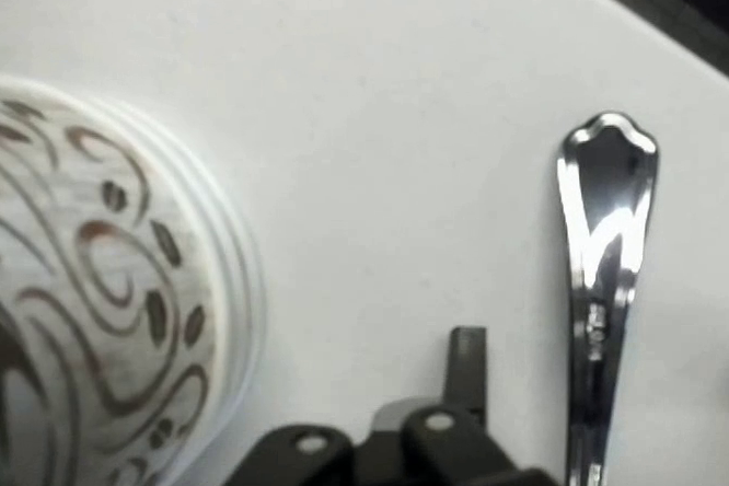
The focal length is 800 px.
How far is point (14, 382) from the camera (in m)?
0.094
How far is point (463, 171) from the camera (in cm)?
16.6
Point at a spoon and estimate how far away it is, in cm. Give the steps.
Position in the image: (601, 302)
Opposite edges: (565, 472), (614, 114)
Apparent size = sqrt((614 - 565)^2 + (472 - 114)^2) = 361 px
Physical size ≈ 7.6 cm
Distance from the camera = focal length * physical size / apparent size = 800 * 7.6 / 361 = 16.8 cm
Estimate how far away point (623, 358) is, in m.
0.173
